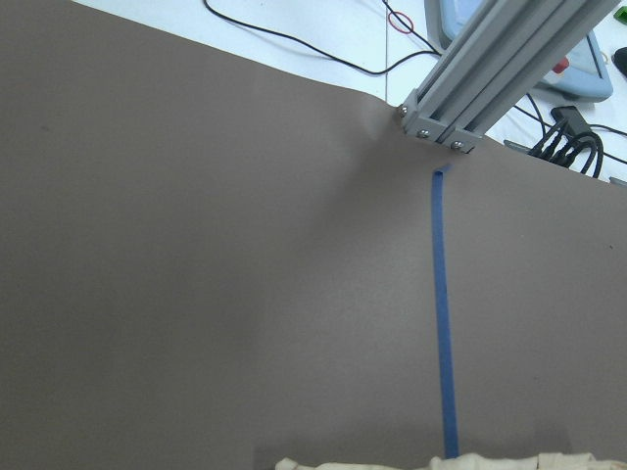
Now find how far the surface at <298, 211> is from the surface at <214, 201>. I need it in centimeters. ~6 centimeters.
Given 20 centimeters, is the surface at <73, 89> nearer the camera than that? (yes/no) No.
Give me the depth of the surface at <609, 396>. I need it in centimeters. ~34 centimeters.
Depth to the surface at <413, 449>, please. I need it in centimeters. ~27 centimeters.
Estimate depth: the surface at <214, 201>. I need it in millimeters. ~297 millimeters.
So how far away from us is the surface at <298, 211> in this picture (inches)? ~12 inches.
